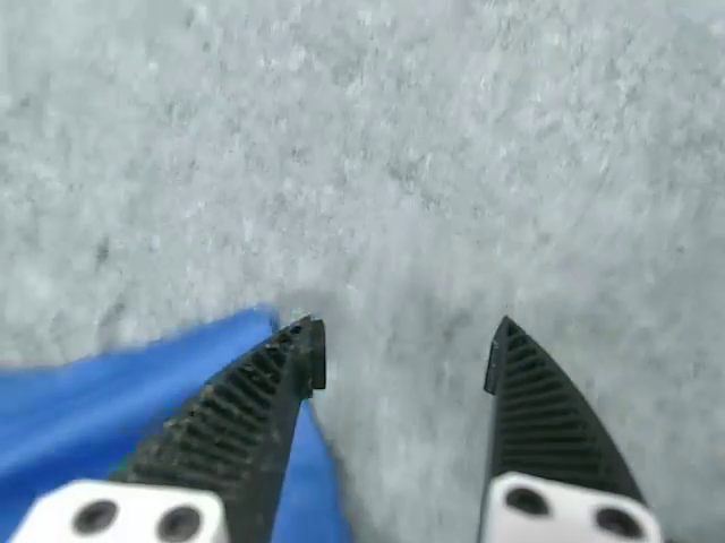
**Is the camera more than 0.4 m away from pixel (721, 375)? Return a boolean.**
false

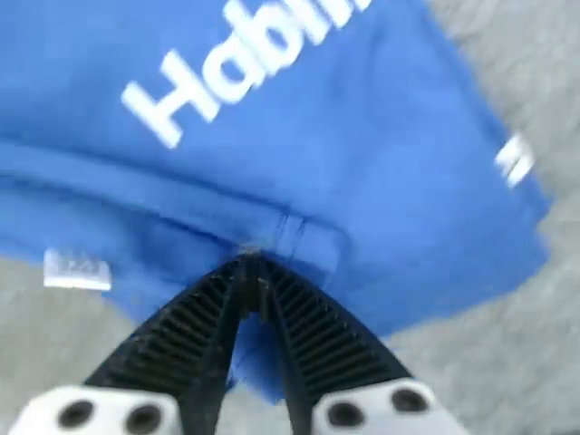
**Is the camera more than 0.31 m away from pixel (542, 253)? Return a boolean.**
false

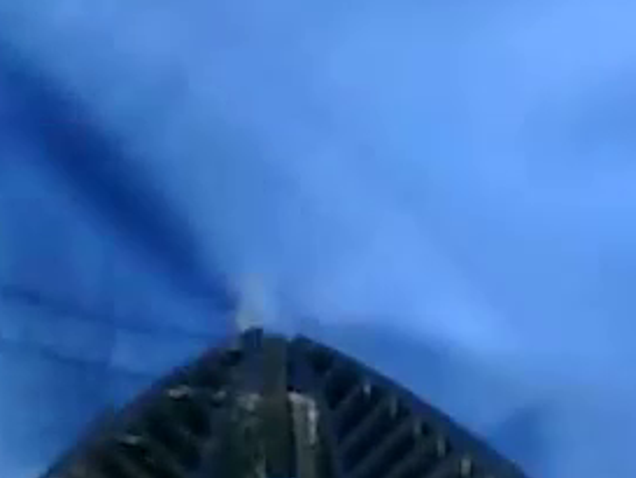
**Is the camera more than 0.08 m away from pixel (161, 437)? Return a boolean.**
true

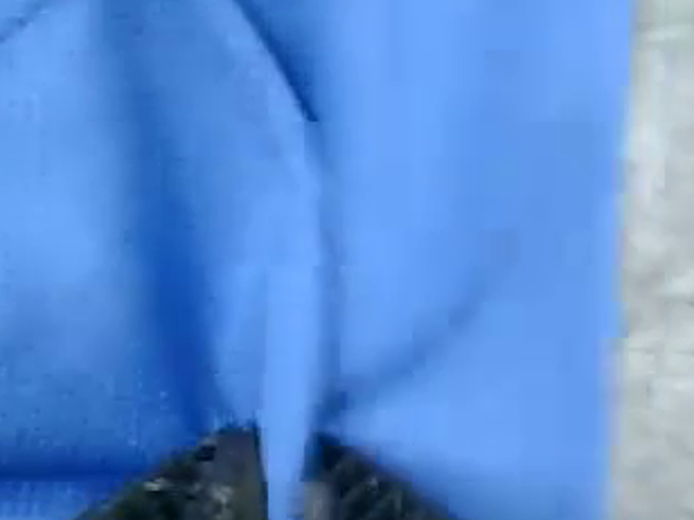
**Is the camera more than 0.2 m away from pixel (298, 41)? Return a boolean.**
false

